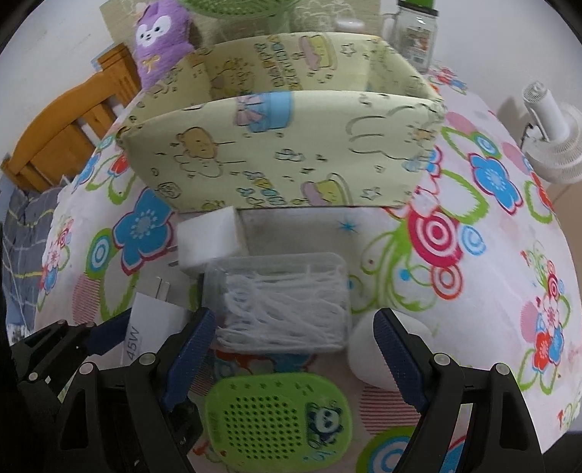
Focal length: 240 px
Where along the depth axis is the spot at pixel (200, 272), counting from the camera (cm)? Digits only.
15.4
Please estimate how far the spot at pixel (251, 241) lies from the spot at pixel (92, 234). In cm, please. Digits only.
20.3
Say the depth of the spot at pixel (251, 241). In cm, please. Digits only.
17.4
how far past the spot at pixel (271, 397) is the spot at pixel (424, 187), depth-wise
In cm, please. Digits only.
6.7
